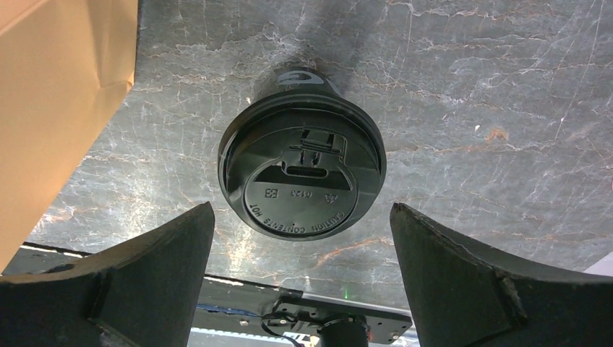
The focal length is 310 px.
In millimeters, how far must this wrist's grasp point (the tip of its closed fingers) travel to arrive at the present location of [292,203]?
9

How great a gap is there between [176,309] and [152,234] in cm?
2.7

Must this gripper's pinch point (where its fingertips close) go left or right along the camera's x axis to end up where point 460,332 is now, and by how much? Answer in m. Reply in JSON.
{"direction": "right", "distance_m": 0.044}

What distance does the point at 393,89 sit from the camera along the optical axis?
0.784 ft

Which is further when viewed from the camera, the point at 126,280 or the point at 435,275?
the point at 435,275

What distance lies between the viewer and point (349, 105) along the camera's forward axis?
0.148 metres

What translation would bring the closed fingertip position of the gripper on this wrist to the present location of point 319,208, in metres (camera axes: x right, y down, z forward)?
(0.009, 0.001, 0.010)

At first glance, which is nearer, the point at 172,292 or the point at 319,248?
the point at 172,292

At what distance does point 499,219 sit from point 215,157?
300 millimetres

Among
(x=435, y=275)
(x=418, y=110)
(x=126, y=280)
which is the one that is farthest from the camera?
(x=418, y=110)

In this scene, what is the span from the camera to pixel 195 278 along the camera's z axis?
12.3cm

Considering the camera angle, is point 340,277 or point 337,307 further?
point 337,307

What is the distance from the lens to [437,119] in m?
0.257

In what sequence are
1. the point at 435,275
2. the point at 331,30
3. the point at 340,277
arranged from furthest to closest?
the point at 340,277, the point at 331,30, the point at 435,275

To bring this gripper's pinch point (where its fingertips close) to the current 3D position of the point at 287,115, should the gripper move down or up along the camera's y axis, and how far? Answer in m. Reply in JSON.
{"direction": "up", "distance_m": 0.043}

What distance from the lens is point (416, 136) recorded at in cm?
26.6

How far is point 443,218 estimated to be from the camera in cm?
32.8

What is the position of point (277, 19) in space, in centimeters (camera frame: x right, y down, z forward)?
(-1.8, -10.2, 20.5)

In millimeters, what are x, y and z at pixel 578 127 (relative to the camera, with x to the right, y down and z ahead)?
(238, -41, 269)

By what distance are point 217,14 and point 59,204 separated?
0.235 metres

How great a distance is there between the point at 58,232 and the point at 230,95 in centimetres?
23.8

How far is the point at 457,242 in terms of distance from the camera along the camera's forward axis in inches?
3.72

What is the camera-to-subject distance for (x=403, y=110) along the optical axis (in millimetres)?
251

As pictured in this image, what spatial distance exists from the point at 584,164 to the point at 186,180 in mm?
373

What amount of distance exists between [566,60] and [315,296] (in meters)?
0.349

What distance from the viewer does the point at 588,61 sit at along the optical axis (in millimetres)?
234

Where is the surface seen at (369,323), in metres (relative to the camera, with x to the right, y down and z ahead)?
(0.091, 0.209, 0.436)
